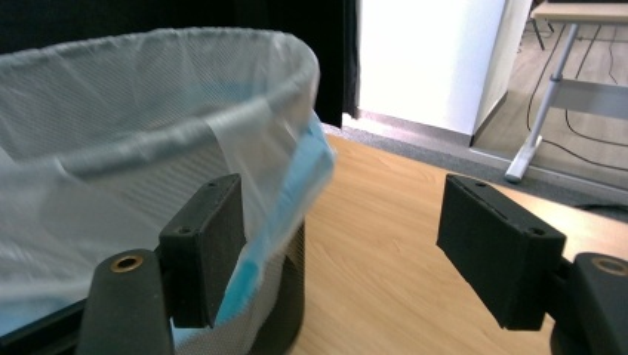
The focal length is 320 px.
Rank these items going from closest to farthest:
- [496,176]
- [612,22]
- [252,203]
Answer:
[252,203]
[612,22]
[496,176]

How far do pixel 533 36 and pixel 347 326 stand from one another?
4.115m

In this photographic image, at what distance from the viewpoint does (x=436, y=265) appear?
1.300ft

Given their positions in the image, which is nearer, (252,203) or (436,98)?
(252,203)

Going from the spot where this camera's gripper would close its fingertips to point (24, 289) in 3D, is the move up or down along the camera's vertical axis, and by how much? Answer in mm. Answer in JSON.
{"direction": "down", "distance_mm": 36}

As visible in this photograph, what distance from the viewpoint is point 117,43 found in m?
0.282

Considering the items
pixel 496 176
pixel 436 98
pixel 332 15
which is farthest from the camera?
pixel 436 98

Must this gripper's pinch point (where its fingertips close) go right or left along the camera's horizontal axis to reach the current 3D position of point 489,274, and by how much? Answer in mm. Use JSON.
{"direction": "right", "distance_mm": 34}

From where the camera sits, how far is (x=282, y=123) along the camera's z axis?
0.159 m

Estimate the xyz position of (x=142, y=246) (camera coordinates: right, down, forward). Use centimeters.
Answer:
(-7.5, 3.0, 14.0)

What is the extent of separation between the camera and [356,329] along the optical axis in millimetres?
335

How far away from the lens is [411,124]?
1906 millimetres

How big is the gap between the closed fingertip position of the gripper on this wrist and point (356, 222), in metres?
0.364

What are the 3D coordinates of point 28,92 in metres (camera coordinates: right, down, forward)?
(-0.217, -0.065, 0.244)

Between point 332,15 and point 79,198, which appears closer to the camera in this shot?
point 79,198

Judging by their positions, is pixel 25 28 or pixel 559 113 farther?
pixel 559 113

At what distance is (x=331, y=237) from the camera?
1.464 ft

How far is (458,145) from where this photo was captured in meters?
1.793

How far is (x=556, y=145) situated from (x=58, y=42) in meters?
2.260

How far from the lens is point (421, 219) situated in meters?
0.465

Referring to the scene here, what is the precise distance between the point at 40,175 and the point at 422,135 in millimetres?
1946

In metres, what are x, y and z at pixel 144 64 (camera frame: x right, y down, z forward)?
(-0.157, -0.105, 0.297)

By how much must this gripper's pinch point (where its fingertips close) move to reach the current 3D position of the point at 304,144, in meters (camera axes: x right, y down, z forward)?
(-0.014, -0.026, 0.074)

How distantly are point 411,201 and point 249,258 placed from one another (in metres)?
0.405

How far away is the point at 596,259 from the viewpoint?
64 millimetres

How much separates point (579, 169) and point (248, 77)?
6.075 ft

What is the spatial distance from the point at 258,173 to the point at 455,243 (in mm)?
94
